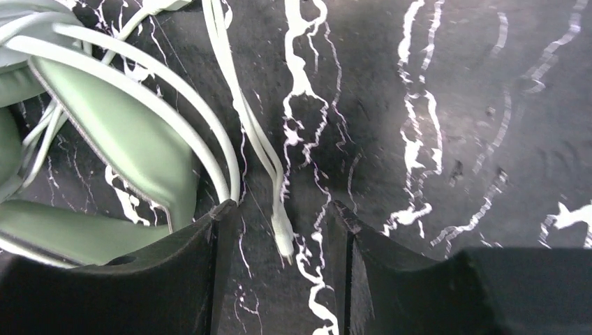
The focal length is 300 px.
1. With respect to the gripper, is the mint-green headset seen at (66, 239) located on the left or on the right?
Left.
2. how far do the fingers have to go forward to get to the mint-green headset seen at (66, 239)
Approximately 9 millimetres.
